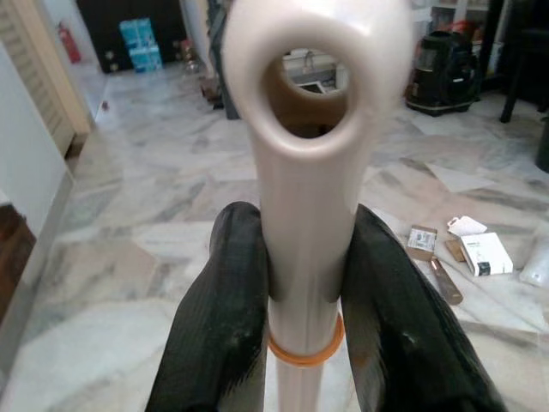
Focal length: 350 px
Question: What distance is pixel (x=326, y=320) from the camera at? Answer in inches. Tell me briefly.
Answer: The range from the camera to pixel (x=326, y=320) is 3.9 in.

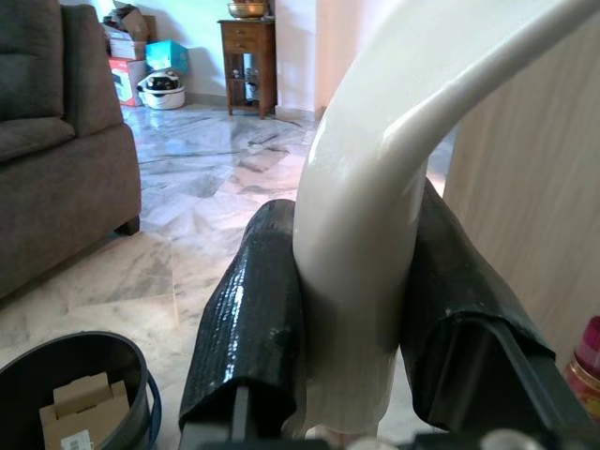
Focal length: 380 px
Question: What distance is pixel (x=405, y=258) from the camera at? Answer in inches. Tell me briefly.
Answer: The range from the camera to pixel (x=405, y=258) is 2.4 in.

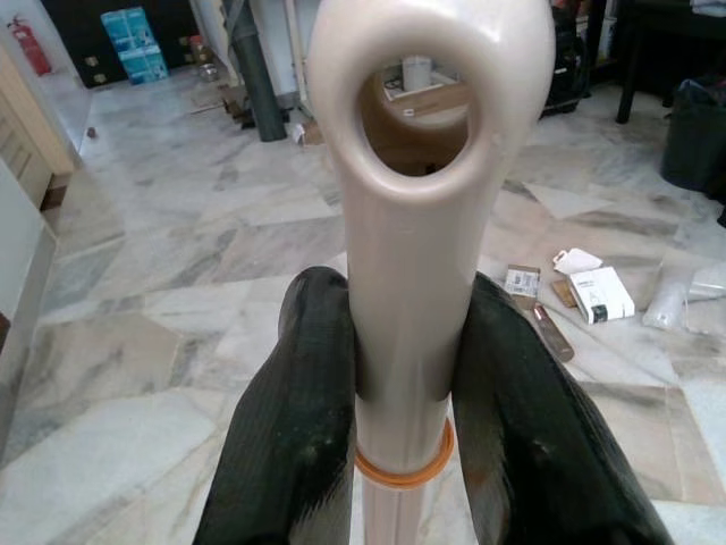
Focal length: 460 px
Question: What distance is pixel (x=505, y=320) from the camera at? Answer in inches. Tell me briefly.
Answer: The range from the camera to pixel (x=505, y=320) is 3.0 in.

